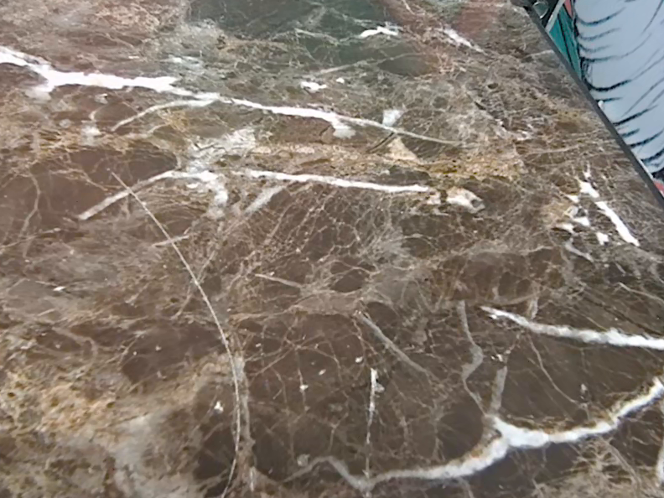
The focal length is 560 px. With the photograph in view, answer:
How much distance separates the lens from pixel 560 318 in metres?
0.22

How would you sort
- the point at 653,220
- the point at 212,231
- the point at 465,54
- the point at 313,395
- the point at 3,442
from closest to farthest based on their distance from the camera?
the point at 3,442, the point at 313,395, the point at 212,231, the point at 653,220, the point at 465,54

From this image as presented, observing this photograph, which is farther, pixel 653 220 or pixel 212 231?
pixel 653 220

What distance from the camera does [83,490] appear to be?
15.1cm

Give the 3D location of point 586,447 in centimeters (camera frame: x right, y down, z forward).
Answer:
(8.5, 6.3, 19.1)

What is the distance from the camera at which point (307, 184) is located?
0.790ft

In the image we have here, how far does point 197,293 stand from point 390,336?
2.76 inches

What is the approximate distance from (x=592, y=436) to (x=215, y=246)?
5.78 inches

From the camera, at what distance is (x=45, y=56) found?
258mm

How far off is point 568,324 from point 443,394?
65 mm

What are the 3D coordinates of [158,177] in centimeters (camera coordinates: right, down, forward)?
(-7.1, -2.7, 22.7)

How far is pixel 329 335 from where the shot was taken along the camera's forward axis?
197 millimetres

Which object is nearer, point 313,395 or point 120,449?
point 120,449

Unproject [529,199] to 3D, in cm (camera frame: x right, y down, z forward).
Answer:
(9.0, -2.0, 26.3)

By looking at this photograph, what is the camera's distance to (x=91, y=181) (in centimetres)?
21.8

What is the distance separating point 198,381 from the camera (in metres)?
0.18

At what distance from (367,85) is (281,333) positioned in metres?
0.15

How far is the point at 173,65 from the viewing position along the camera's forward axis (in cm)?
27.2

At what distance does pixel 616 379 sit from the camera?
21.0 centimetres

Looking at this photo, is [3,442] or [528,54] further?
[528,54]

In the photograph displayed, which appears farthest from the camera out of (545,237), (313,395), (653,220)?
(653,220)

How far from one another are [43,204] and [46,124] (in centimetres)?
4.3
